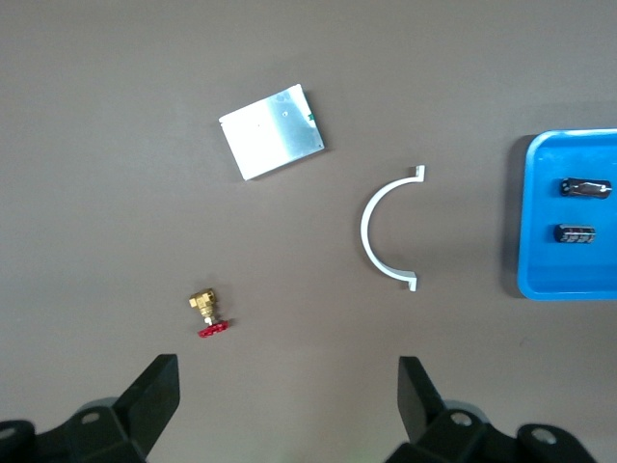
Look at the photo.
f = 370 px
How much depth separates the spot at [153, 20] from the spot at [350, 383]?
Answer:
around 9.4 cm
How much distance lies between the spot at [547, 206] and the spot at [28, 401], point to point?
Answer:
around 97.3 cm
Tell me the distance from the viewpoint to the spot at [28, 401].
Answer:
around 68.7 cm
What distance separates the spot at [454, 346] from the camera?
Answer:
around 64.2 cm
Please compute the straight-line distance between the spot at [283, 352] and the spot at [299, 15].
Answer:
around 54.5 cm
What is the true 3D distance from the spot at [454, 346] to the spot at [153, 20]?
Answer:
around 71.8 cm
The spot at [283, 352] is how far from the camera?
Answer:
around 65.5 cm
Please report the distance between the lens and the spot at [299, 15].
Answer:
around 55.9 cm
